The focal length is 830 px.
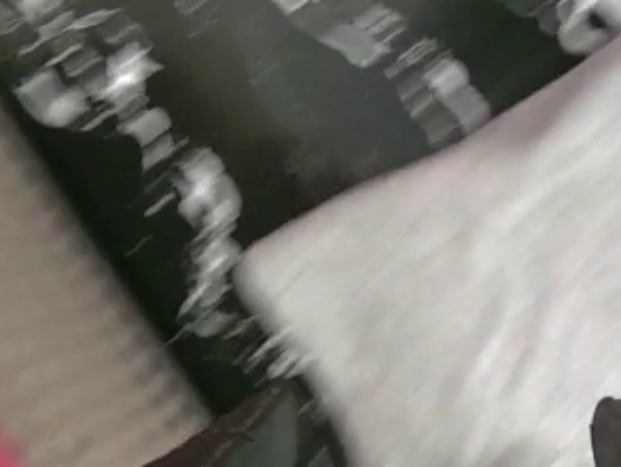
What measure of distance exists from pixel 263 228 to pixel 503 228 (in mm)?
89

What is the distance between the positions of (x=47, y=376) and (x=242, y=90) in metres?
0.112

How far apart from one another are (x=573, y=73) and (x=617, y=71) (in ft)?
0.041

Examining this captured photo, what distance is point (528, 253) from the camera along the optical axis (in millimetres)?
248

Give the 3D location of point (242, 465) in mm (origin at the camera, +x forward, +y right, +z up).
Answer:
(113, -9, -32)

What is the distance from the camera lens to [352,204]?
27.7cm

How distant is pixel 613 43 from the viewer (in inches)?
8.69

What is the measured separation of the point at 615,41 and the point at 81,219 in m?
0.215

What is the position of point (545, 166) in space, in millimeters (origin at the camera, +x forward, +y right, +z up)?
(239, 69, 20)

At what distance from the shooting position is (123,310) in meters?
0.336

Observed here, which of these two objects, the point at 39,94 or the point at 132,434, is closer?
the point at 132,434

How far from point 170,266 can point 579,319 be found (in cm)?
15.7

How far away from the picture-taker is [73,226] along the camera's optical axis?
1.127ft

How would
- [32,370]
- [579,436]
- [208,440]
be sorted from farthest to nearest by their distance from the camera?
[32,370]
[579,436]
[208,440]

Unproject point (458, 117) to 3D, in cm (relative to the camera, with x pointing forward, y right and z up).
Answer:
(25.0, 4.5, 3.5)

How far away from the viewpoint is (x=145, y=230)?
0.327 meters

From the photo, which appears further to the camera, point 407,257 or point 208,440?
point 407,257

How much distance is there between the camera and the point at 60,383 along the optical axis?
281 millimetres

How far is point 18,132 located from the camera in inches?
13.62

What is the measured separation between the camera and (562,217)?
240 mm

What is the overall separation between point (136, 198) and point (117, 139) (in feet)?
0.073

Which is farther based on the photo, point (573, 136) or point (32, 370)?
point (32, 370)

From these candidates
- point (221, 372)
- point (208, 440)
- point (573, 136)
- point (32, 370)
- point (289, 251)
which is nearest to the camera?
point (208, 440)
